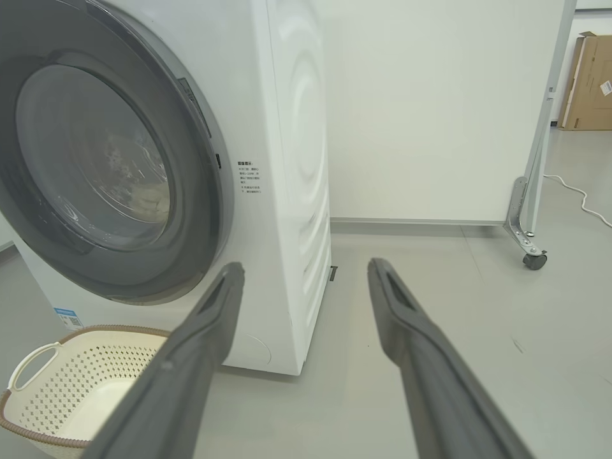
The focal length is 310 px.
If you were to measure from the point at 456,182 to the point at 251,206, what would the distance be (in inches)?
32.28

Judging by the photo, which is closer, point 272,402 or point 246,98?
point 246,98

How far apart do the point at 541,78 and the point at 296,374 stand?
1027 millimetres

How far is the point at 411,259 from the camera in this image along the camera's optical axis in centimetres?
104.7

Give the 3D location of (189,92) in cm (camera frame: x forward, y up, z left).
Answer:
(39.0, 17.0, 14.5)

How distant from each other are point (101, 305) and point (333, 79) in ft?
2.821

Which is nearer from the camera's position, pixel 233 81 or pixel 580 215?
pixel 233 81

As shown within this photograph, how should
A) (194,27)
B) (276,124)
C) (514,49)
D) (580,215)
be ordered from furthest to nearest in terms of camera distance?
(580,215) → (514,49) → (276,124) → (194,27)

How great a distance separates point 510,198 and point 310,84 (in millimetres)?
818

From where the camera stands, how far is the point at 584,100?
7.406ft

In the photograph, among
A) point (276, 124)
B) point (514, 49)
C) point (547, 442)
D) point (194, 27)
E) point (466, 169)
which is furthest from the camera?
point (466, 169)

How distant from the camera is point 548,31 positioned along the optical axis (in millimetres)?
820

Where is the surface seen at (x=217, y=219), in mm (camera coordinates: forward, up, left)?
(450, 14, 125)

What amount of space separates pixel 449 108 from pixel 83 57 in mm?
917

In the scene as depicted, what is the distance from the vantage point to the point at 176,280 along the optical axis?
20.59 inches

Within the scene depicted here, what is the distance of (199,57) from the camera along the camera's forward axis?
1.269 feet

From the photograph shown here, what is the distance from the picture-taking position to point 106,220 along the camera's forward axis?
2.018 feet

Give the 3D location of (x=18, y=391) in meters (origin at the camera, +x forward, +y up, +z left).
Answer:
(0.542, -0.289, 0.512)

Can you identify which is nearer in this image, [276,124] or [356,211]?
[276,124]

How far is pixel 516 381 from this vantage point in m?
0.626

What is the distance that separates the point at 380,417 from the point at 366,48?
36.65 inches

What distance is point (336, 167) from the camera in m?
1.081

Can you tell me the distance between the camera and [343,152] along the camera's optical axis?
3.460ft
